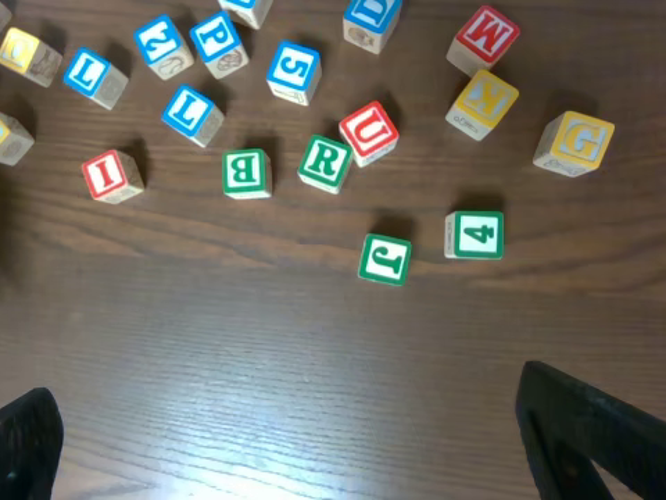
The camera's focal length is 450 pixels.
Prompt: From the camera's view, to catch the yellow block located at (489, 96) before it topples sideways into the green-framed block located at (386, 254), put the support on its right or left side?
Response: left

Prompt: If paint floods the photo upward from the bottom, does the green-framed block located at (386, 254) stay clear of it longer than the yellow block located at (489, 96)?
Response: no

